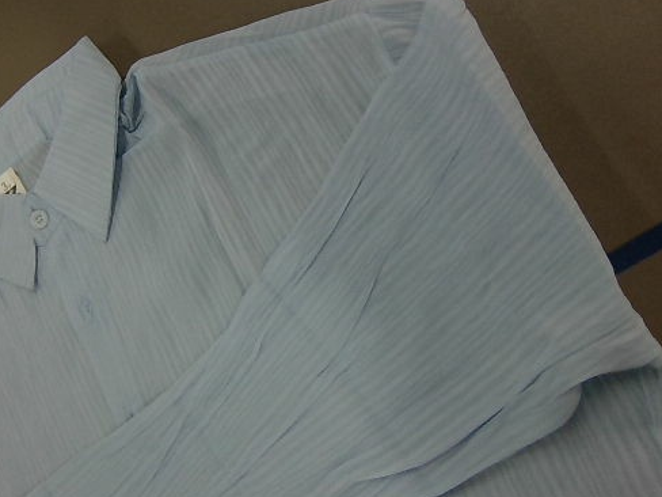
* **the surface at column 14, row 367 observed depth (m):** 0.42
* **depth to the surface at column 505, row 188 (m):** 0.29
* **viewer distance to the surface at column 156, row 281 (m):** 0.37
* **depth to the surface at column 122, row 102 (m):** 0.37
* **the surface at column 402, row 470 distance to camera (m):** 0.32
* **the surface at column 535, row 182 depth (m):** 0.28
